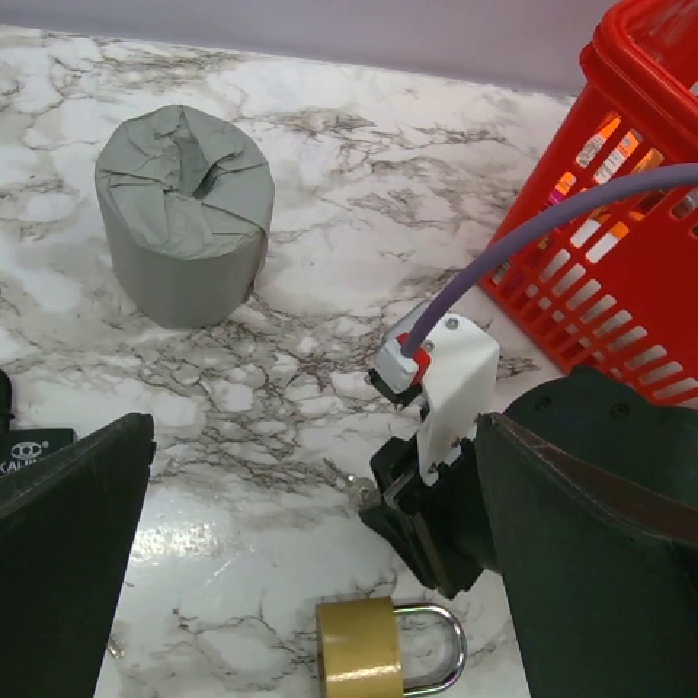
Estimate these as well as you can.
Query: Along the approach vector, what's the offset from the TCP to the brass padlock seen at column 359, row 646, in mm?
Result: It's 6 mm.
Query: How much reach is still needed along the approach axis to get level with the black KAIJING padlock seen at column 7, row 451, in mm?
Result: Looks like 93 mm.
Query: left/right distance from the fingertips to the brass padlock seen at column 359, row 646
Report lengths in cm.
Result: Probably 2.1 cm right.
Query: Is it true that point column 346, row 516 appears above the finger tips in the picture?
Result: No.
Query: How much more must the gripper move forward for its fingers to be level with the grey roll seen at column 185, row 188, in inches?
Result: Estimated 8.3 in.
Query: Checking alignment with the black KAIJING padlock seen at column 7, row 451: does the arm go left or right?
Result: Left.
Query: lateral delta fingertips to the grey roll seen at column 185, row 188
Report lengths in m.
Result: 0.083 m left, more or less.
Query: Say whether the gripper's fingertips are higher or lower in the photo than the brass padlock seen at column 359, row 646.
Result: In the photo, the gripper's fingertips appear higher than the brass padlock seen at column 359, row 646.
